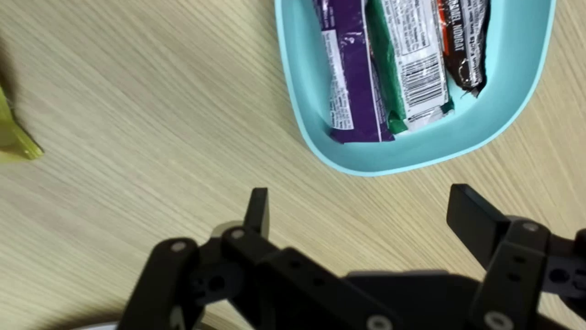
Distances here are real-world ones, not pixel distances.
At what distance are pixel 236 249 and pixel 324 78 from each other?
16.4cm

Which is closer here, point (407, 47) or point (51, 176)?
point (407, 47)

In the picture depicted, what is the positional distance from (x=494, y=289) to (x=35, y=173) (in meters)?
0.277

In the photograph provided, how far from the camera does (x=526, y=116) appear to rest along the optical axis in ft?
0.947

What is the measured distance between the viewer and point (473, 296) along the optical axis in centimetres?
8.3

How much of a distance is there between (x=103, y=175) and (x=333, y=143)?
0.554 ft

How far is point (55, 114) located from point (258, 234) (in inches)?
7.22

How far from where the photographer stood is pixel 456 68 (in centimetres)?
22.5

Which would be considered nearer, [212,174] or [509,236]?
[509,236]

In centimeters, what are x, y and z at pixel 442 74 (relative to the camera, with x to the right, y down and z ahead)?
(9.9, -6.1, 22.6)

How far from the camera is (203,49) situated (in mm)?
219

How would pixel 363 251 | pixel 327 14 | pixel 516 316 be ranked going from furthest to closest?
pixel 363 251, pixel 327 14, pixel 516 316

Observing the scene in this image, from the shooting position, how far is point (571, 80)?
0.281 metres

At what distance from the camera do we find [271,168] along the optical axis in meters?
0.266

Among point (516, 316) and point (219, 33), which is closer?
point (516, 316)

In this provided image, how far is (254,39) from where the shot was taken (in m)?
0.221

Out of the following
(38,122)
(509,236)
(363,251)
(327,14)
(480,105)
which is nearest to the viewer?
(509,236)

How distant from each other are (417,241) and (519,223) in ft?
0.741

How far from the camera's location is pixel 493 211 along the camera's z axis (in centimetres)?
12.9

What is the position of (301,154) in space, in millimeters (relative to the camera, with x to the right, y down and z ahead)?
(5, -9, 265)

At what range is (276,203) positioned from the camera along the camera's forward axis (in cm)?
28.1

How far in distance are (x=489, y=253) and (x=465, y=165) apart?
19.2cm

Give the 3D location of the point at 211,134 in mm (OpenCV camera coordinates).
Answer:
(-61, -22, 245)
